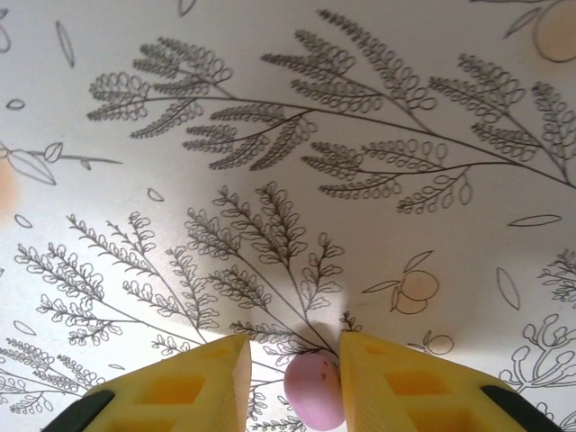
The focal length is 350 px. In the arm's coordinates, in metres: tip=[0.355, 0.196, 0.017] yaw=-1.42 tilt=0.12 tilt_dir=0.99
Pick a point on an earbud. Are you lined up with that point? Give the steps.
Earbud: at (313, 392)
Where the gripper would land: (296, 337)
Error right in the image: about 0.006 m
Error up in the image: about -0.010 m
Image right, in the arm's axes = (cos(yaw), sin(yaw)) = (cos(-1.42), sin(-1.42)) = (0.150, -0.989)
Image up, in the arm's axes = (-sin(yaw), cos(yaw)) = (0.989, 0.150)
Move = error right * image right + error up * image up = 0.006 * (0.150, -0.989) + (-0.010) * (0.989, 0.150) = (-0.009, -0.007) m
Target = tip + move = (0.355, 0.196) + (-0.009, -0.007) = (0.346, 0.189) m
Length of the move = sqrt((-0.009)^2 + (-0.007)^2) = 0.011 m
Lined up (within 0.02 m)? 0.011 < 0.02, so yes
